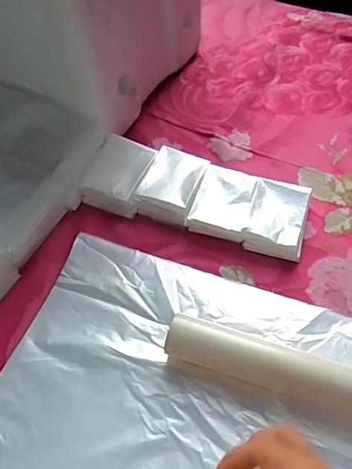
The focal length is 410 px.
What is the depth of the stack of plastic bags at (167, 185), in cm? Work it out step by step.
Opposite edges: (182, 151), (154, 219)
Actual size ≈ 8.8 cm
Size in pixels = √((182 − 154)² + (219 − 151)²) = 74 px
Depth = focal length × actual size / size in pixels = 410 × 8.8 / 74 = 48.8 cm
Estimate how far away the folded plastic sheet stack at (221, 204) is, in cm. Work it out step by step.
Opposite edges: (230, 169), (213, 236)
Actual size ≈ 8.2 cm
Size in pixels = √((230 − 213)² + (236 − 169)²) = 69 px
Depth = focal length × actual size / size in pixels = 410 × 8.2 / 69 = 48.7 cm
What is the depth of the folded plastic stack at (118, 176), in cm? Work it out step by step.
Opposite edges: (129, 139), (104, 210)
Actual size ≈ 9.2 cm
Size in pixels = √((129 − 104)² + (210 − 139)²) = 75 px
Depth = focal length × actual size / size in pixels = 410 × 9.2 / 75 = 50.3 cm
